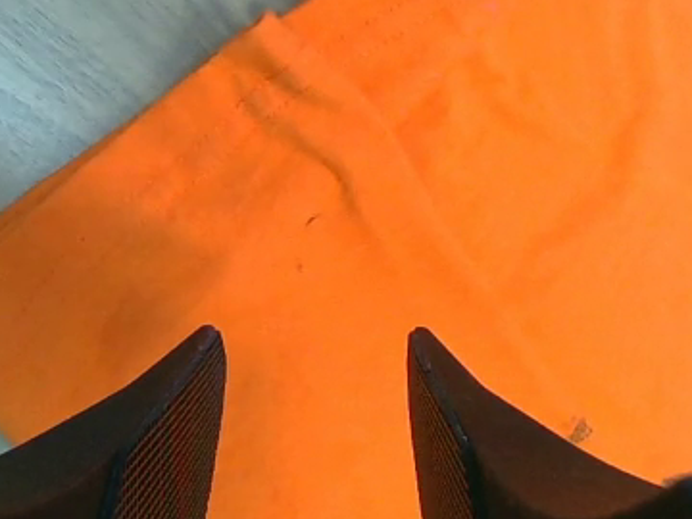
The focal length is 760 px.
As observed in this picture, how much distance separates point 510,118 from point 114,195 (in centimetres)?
13.2

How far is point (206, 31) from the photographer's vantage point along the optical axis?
0.198 m

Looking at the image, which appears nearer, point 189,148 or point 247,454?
point 189,148

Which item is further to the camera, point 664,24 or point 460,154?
point 664,24

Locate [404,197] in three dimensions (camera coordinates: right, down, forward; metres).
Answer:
(0.017, -0.018, 0.214)

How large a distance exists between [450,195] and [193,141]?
8.9 centimetres

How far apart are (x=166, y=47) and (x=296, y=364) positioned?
0.305ft

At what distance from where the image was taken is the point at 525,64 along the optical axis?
0.248m

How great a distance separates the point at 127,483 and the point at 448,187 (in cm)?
17.4

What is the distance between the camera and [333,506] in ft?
0.743

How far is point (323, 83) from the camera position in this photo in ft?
0.623

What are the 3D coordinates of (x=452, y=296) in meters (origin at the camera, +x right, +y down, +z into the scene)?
(0.033, 0.012, 0.237)

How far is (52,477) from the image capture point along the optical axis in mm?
78

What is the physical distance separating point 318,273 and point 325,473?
0.061 meters

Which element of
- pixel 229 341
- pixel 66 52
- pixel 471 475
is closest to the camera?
pixel 471 475

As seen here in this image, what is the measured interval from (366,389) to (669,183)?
151 mm

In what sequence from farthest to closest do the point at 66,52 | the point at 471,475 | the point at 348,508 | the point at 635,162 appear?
the point at 635,162
the point at 348,508
the point at 66,52
the point at 471,475

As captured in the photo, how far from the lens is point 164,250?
0.189m

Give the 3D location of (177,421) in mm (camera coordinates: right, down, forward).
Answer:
(-23, 22, 103)

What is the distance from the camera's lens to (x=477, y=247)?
24.6 cm

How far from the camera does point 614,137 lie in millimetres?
272

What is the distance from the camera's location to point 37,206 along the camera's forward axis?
0.172m

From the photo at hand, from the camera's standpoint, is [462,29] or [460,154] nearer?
[462,29]
